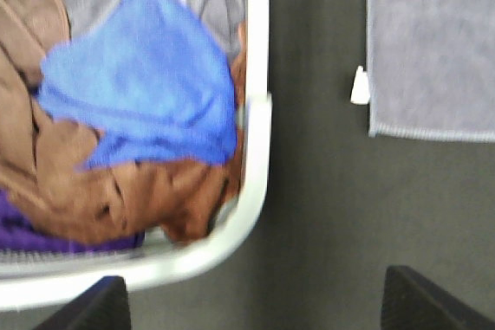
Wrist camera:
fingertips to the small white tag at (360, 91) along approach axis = 11.4 in
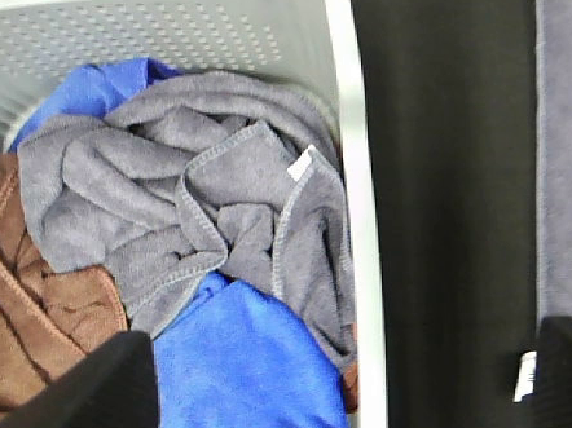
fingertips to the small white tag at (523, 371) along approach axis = 9.5 in
